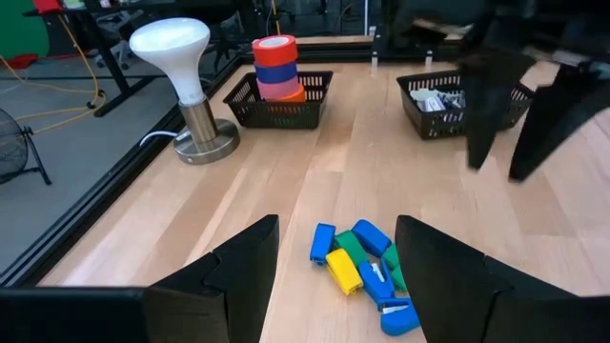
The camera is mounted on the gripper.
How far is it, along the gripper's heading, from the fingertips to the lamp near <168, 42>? 28.8 centimetres
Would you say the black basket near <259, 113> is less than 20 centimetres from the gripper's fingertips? No
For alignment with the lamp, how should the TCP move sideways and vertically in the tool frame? Left 17.2 centimetres, then up 7.8 centimetres
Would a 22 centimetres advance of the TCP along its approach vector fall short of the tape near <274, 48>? Yes
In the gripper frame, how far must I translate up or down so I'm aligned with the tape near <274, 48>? Up 7.5 centimetres
